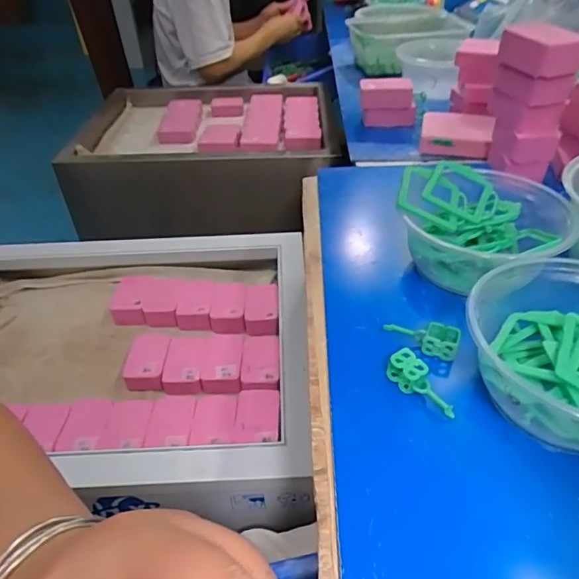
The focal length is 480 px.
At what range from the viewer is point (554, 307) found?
1.089ft

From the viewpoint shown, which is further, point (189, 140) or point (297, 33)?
point (297, 33)

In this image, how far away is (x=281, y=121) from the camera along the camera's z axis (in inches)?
38.93

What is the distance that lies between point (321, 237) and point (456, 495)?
27.2 centimetres

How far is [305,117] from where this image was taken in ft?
3.585

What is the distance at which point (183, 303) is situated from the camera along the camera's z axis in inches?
24.99

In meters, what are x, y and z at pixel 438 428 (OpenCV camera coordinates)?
(0.094, 0.088, 0.306)

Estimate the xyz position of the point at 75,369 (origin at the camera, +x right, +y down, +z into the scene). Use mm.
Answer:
(-266, 100, 601)

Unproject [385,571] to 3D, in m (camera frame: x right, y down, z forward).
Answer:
(0.047, 0.139, 0.237)

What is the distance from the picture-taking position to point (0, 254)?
0.712 m

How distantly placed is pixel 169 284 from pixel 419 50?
0.559 meters

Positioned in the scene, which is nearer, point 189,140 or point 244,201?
point 244,201

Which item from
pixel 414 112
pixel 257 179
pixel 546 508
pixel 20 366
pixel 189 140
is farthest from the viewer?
pixel 189 140

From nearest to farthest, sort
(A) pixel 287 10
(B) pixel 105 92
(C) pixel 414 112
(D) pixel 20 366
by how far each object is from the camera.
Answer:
1. (D) pixel 20 366
2. (C) pixel 414 112
3. (B) pixel 105 92
4. (A) pixel 287 10

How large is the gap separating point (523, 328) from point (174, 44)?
1.150 m

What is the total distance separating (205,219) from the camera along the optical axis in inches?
34.67

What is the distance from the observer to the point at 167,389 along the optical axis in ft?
1.826

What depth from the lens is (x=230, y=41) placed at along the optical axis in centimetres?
111.0

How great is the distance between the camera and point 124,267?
0.725 m

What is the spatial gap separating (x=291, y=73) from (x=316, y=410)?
1337 mm

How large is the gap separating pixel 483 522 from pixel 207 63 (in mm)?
1118

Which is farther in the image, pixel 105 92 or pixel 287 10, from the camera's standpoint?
pixel 287 10

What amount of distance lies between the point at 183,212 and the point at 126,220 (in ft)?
0.363
